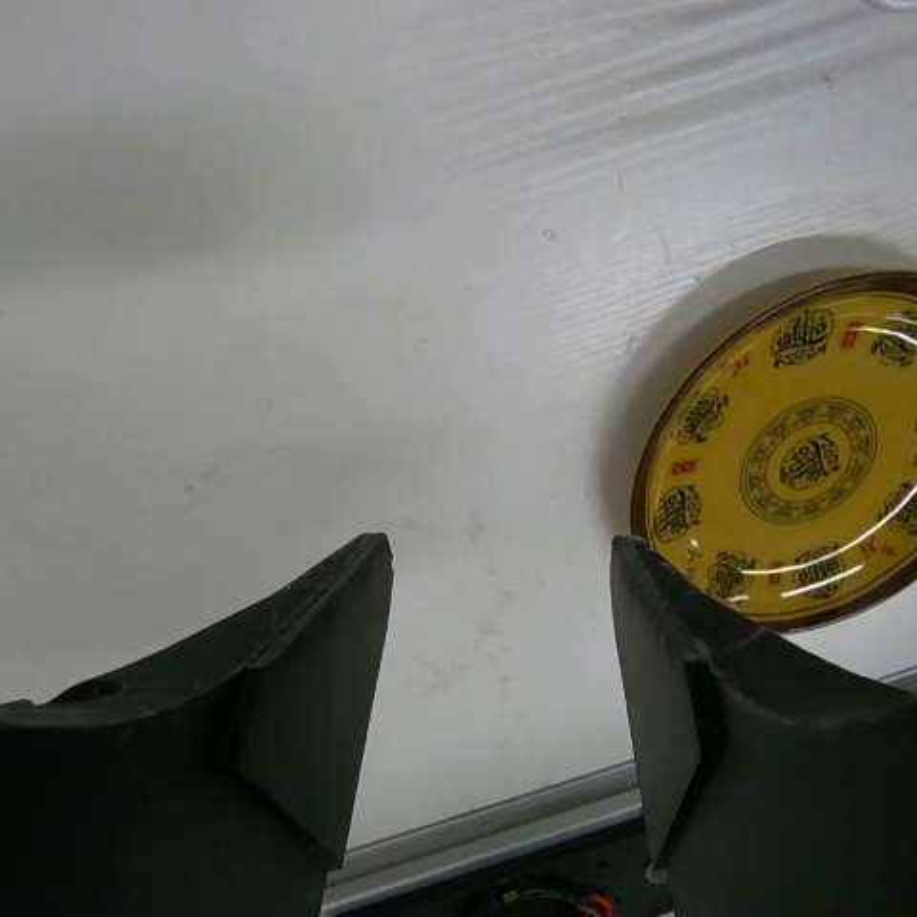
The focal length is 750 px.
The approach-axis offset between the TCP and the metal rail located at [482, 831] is 1.0 cm.
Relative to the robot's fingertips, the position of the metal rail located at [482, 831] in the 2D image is lower.
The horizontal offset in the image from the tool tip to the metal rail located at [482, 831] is 1.5 cm left.
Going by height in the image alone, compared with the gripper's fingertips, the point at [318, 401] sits higher.
